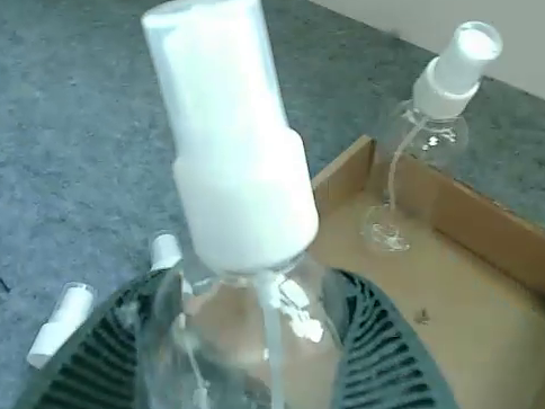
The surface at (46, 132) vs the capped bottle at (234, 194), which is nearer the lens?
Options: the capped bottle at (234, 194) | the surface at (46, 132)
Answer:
the capped bottle at (234, 194)
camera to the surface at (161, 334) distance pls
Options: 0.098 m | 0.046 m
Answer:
0.098 m
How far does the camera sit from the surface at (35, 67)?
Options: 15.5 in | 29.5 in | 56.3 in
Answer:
15.5 in
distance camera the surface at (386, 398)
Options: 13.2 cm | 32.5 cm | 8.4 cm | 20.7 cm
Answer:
8.4 cm
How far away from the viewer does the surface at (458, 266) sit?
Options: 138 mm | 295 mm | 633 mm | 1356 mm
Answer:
295 mm
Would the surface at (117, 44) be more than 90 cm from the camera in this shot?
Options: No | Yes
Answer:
No
